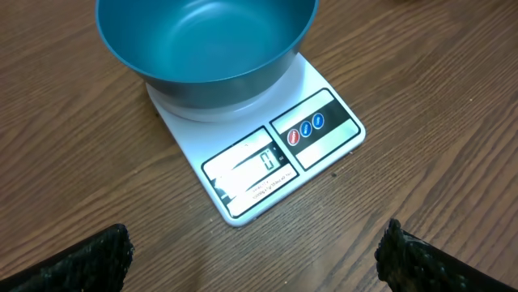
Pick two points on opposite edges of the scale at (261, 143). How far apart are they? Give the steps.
Real size ≈ 15.0 cm
Edges: (188, 160), (318, 73)
Size in the image = √((318 - 188)² + (160 - 73)²) = 156 px
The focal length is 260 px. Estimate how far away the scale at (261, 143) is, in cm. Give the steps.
Depth = focal length · real size / size in the image = 260 · 15.0 / 156 = 25.0 cm
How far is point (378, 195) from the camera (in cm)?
23.6
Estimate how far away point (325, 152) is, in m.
0.237
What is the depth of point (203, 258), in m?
0.219
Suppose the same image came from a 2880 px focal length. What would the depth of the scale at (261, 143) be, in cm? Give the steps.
Depth = focal length · real size / size in the image = 2880 · 15.0 / 156 = 276.9 cm
